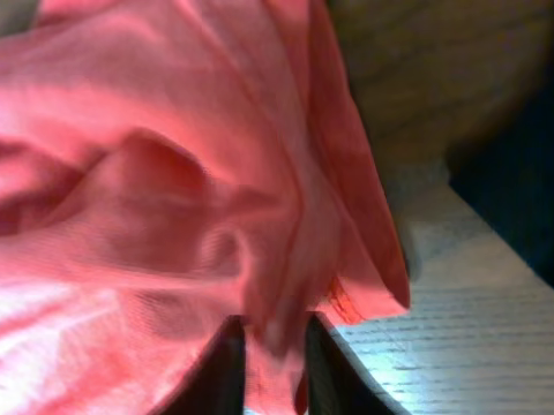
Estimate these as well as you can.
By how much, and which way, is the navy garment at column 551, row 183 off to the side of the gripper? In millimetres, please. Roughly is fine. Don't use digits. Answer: right: seventy-two millimetres
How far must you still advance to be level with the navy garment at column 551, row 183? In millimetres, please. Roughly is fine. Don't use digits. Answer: nineteen millimetres
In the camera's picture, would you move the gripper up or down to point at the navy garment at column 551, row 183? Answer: up
